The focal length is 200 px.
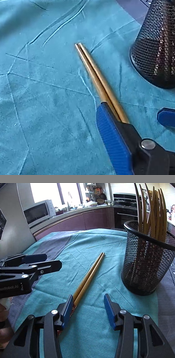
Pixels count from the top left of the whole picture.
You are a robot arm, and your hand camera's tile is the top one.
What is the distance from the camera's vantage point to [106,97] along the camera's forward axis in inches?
7.38

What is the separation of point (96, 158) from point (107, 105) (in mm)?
56

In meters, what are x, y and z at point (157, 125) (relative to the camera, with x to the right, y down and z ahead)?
(0.071, 0.039, 0.187)

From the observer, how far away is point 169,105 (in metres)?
0.20

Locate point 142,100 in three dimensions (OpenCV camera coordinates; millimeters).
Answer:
(58, 15, 200)

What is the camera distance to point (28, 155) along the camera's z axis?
14.0 cm

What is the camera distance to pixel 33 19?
231 millimetres

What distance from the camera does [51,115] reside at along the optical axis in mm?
166

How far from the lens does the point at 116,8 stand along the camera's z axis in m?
0.30

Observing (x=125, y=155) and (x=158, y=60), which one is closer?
(x=125, y=155)

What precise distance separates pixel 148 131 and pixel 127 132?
0.09 metres

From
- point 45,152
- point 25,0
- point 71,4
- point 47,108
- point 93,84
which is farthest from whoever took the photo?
point 71,4

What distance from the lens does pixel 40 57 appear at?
0.659 ft

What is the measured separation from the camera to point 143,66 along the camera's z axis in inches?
8.55

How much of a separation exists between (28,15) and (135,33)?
0.496ft

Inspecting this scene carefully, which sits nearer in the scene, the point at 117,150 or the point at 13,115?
the point at 117,150

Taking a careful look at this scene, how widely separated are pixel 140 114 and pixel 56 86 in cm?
8.8
